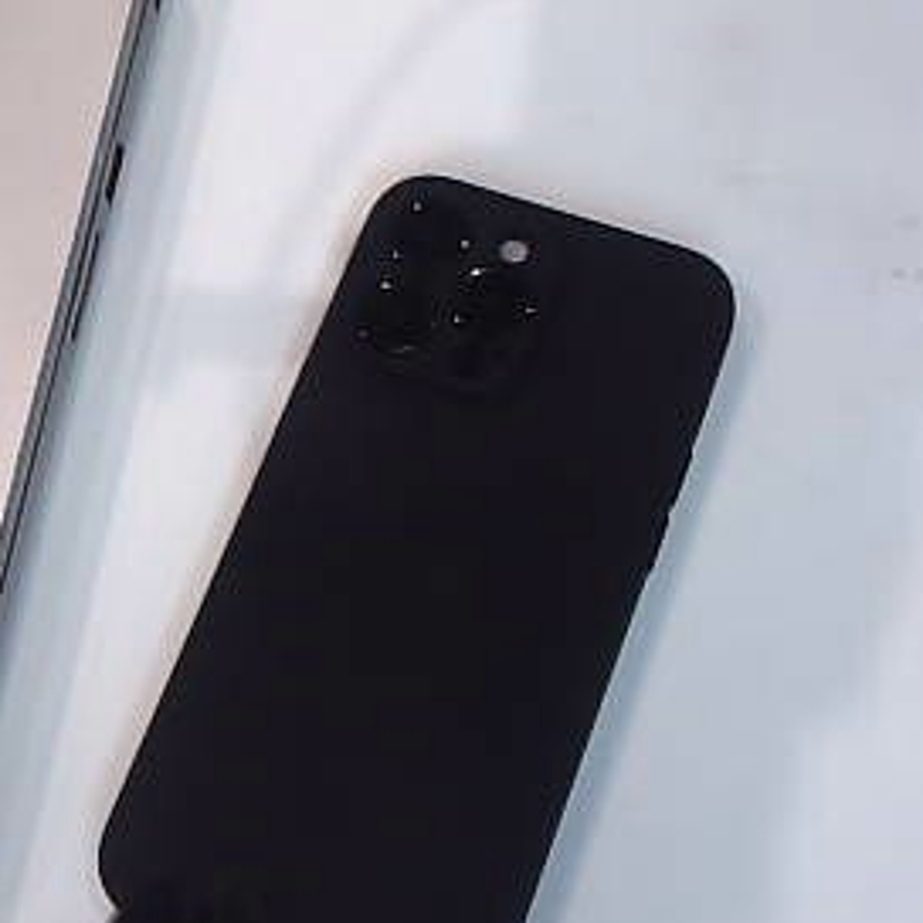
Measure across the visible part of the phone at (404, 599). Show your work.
Physical size ≈ 7.8 cm
Edge pixels: (232, 537), (608, 673)
Size in the image = √((608 − 232)² + (673 − 537)²) = 400 px
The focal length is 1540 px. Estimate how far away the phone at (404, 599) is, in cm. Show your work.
Distance from the camera = focal length × physical size / size in the image = 1540 × 7.8 / 400 = 30.0 cm
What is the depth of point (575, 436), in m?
0.305
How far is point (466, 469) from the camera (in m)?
0.306
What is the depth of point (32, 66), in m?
0.344
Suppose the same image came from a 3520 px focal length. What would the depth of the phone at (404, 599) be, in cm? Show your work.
Distance from the camera = focal length × physical size / size in the image = 3520 × 7.8 / 400 = 68.6 cm
